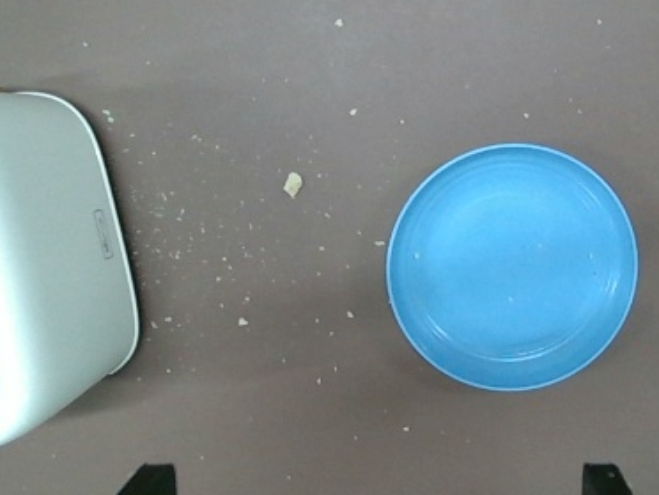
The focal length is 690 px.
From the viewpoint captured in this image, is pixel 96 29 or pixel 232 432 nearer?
pixel 96 29

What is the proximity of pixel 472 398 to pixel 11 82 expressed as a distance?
1.475 feet

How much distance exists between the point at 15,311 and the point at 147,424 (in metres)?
0.212

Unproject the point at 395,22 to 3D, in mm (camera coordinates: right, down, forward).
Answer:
(52, -176, 527)

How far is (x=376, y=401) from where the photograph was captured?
58.3 centimetres

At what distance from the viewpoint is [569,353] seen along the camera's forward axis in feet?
1.782

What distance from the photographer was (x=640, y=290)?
540 millimetres

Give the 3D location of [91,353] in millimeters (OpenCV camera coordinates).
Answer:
(-163, 73, 505)

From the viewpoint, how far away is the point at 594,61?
51.3 cm

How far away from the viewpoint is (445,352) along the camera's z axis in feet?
1.822

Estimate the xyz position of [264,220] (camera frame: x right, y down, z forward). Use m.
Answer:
(-0.051, -0.022, 0.568)

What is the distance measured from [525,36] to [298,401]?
0.351m

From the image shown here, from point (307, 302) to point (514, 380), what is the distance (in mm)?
181

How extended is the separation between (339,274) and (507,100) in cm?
19.5

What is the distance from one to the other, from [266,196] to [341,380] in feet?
0.541

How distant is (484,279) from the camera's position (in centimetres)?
54.8

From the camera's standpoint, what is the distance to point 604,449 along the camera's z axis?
1.857ft

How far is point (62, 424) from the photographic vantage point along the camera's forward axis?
619mm

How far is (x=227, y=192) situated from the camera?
567mm

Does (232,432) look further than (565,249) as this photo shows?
Yes

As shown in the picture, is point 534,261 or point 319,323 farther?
point 319,323
